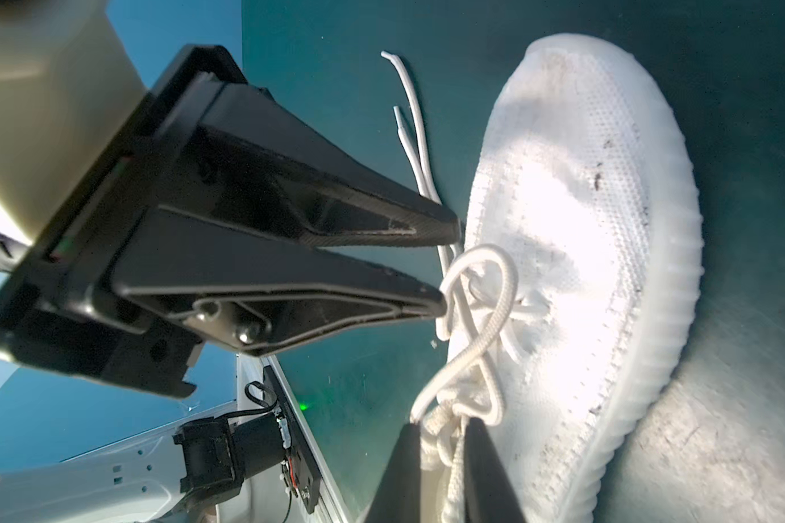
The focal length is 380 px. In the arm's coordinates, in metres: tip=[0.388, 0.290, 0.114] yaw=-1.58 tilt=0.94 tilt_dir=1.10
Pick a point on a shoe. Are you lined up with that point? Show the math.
Shoe: at (583, 191)
Spot straight below the gripper: (583, 356)
Offset right in the picture ≈ -0.002 m
Offset up in the picture ≈ 0.056 m
Picture right, in the arm's axes = (cos(yaw), sin(yaw)) = (cos(-1.58), sin(-1.58)) = (-0.009, -1.000)
Picture up, in the arm's axes = (-sin(yaw), cos(yaw)) = (1.000, -0.009)
Move = offset right × picture right + offset up × picture up = -0.002 × (-0.009, -1.000) + 0.056 × (1.000, -0.009) = (0.056, 0.001) m
Target = tip + move = (0.388, 0.290) + (0.056, 0.001) = (0.444, 0.291) m
Length of the move = √(0.056² + 0.001²) = 0.056 m
Lined up (within 0.02 m)? 0.056 ≥ 0.02, so no
